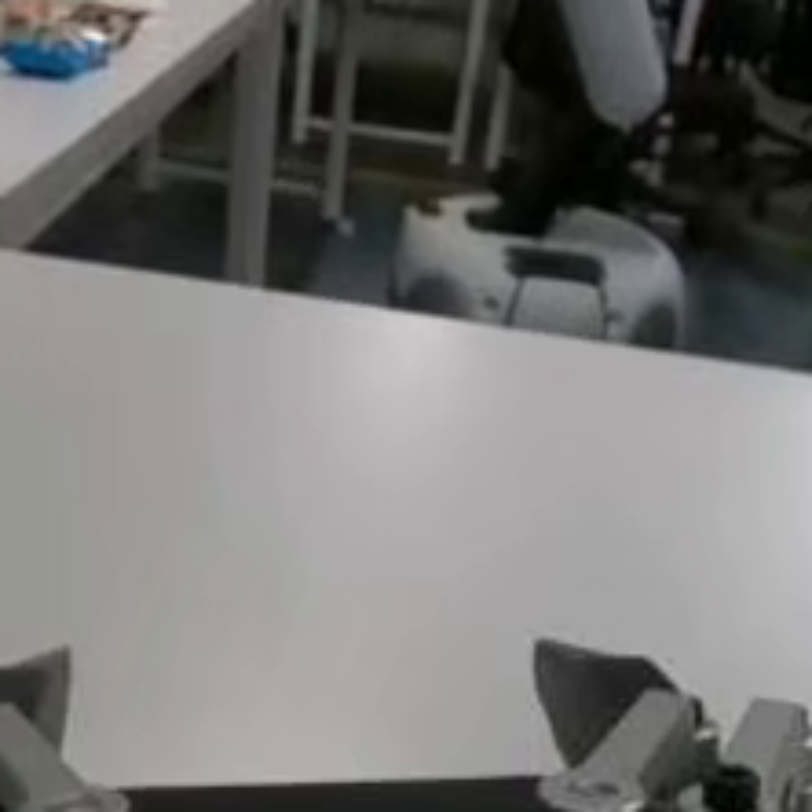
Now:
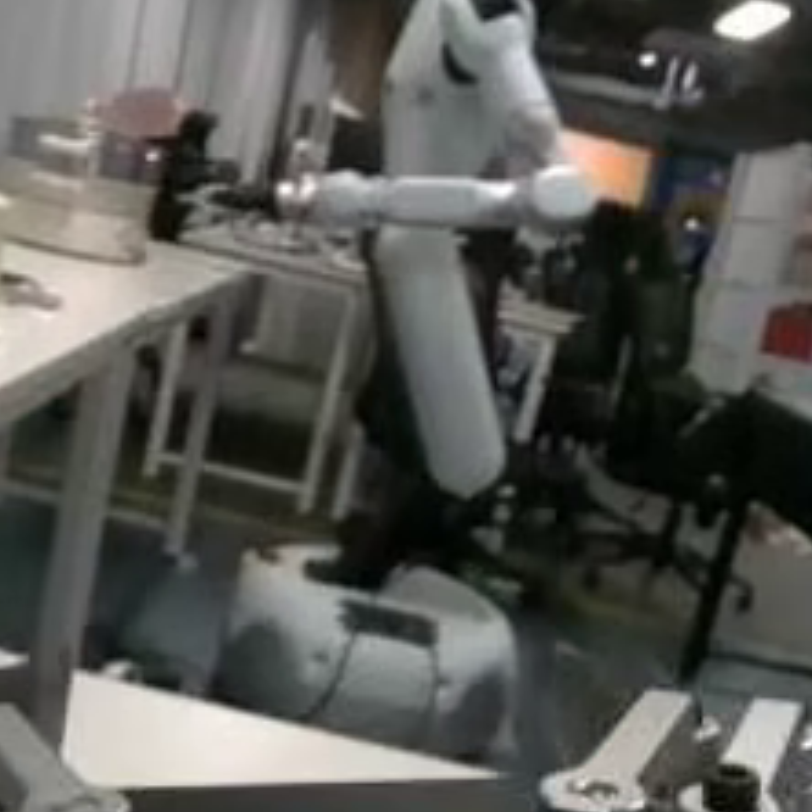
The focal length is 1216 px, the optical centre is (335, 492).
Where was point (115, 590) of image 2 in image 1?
[284, 261]
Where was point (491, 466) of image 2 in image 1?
[652, 94]
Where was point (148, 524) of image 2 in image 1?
[304, 192]
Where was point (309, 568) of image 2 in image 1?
[471, 218]
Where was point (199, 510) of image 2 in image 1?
[352, 173]
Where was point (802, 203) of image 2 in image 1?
out of view
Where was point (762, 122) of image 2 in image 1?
out of view
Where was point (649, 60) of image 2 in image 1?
out of view
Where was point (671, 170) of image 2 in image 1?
out of view
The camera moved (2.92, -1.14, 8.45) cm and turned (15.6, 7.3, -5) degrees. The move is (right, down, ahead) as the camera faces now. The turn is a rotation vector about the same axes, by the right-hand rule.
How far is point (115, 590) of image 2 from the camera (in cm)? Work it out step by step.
In image 1: (284, 261)
Lens distortion: small
Corrected for the turn = (284, 261) rotated by (-15.6, -7.3, 5) degrees = (134, 584)
Disparity in x = 134 - 115 = 19 px
Pixels from centre = 134 - 335 = -201 px
Depth = (focal length * move right - pixels from centre * move ahead) / disparity = (1216 * 2.92 - (-201) * 8.45) / 19 = (3550.72 - (-1698.45)) / 19 = 5249.17 / 19 = 276.3 cm
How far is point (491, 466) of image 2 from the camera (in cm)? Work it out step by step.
In image 1: (652, 94)
Lens distortion: small
Corrected for the turn = (652, 94) rotated by (-15.6, -7.3, 5) degrees = (497, 464)
Disparity in x = 497 - 491 = 6 px, too small to triangulate
Estimated depth ≈ 221.2 cm
